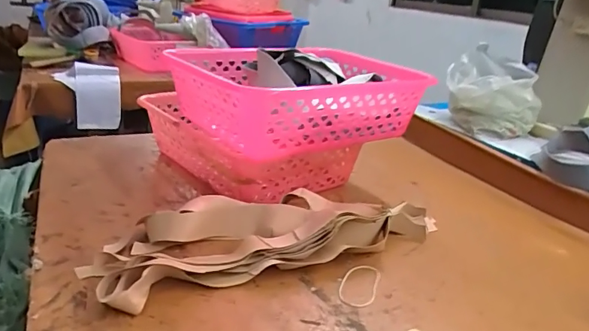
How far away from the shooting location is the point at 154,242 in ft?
2.122

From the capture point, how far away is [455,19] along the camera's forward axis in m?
2.529

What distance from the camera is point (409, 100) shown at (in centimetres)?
78.9

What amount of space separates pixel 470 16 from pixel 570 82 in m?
1.463

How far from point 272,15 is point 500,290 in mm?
1406

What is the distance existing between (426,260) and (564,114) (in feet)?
2.271

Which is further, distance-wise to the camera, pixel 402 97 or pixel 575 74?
pixel 575 74

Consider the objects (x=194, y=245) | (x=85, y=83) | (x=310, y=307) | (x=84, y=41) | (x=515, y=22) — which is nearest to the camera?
(x=310, y=307)

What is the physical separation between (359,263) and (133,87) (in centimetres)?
111.6

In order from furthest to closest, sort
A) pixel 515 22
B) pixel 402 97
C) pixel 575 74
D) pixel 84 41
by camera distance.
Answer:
1. pixel 515 22
2. pixel 84 41
3. pixel 575 74
4. pixel 402 97

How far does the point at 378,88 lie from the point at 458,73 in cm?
48.7

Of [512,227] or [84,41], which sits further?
[84,41]

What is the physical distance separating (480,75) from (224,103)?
26.96 inches

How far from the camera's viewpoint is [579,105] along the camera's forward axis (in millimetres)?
1078

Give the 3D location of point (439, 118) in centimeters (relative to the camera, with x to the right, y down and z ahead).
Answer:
(37.9, -12.2, 117.6)

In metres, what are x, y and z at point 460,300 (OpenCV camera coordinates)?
(0.218, 0.177, 0.593)

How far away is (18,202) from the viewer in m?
0.790

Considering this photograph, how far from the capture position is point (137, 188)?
0.782 metres

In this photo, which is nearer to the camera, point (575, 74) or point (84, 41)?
point (575, 74)

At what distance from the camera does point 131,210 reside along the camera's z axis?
74.2 cm

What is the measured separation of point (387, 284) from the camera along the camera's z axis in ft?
2.009

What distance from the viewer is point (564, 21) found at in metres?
1.036

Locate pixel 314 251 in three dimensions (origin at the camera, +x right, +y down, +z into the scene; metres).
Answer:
(0.027, 0.118, 0.623)
